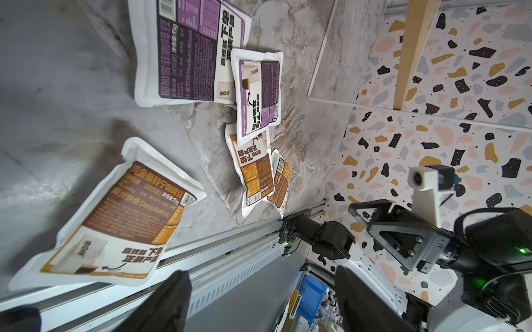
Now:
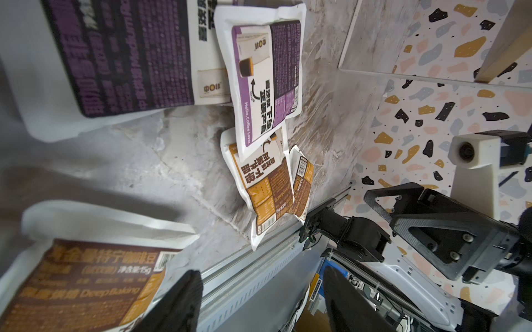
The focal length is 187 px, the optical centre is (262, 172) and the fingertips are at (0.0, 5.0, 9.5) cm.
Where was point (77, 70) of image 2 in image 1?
[163, 71]
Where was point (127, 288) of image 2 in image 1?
[163, 210]
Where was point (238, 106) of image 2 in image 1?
[239, 107]
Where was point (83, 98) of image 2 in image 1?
[161, 86]
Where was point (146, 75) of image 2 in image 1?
[192, 79]
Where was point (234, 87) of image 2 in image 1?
[237, 94]
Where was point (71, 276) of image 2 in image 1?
[139, 187]
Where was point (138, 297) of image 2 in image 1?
[167, 223]
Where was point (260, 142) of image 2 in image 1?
[251, 137]
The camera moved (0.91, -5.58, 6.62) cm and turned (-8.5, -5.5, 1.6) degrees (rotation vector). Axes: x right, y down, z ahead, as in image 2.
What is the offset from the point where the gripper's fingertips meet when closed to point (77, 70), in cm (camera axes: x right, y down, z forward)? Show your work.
Same point in image 1: (163, 71)
Lens distortion: small
With the camera's turn undone = (163, 71) rotated by (8.5, 5.5, -1.6) degrees = (174, 41)
Disparity in x = 174 − 77 = 97 px
Pixels from centre = 174 − 262 = -88 px
Depth = (focal length × move right − pixels from centre × move ahead) / disparity = (187 × 0.91 − (-88) × 6.62) / 97 = (170.17 − (-582.56)) / 97 = 752.73 / 97 = 7.8 cm
Right of the camera ≈ -7.7 cm
Down from the camera ≈ -4.0 cm
Offset = (right, down, depth) − fingertips = (-7.7, -4.0, 7.8) − (0.0, 5.0, 9.5) = (-7.7, -9.0, -1.7) cm
Between the fingers? no
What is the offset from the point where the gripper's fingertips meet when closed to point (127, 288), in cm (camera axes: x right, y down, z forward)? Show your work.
Same point in image 1: (163, 210)
Lens distortion: small
With the camera's turn undone = (163, 210) rotated by (8.5, 5.5, -1.6) degrees = (187, 183)
Disparity in y = 183 − 288 = -105 px
Pixels from centre = 183 − 172 = 11 px
Depth = (focal length × move down − pixels from centre × move ahead) / disparity = (187 × (-5.58) − 11 × 6.62) / (-105) = (-1043.46 − 72.82) / (-105) = -1116.28 / (-105) = 10.6 cm
Right of the camera ≈ -7.7 cm
Down from the camera ≈ 6.1 cm
Offset = (right, down, depth) − fingertips = (-7.7, 6.1, 10.6) − (0.0, 5.0, 9.5) = (-7.7, 1.1, 1.1) cm
Between the fingers? no
